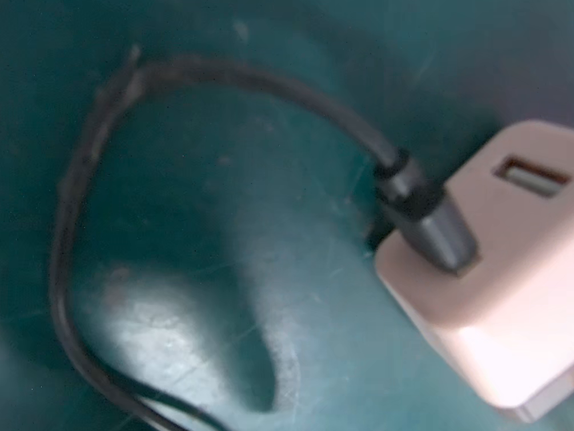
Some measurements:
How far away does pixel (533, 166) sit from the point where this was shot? 77 millimeters
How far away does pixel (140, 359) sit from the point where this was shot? 75 millimeters
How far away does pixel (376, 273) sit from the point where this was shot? 91 millimeters
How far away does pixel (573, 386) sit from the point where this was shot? 89 millimeters
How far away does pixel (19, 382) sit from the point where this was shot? 66 millimeters
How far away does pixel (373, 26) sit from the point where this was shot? 67 millimeters
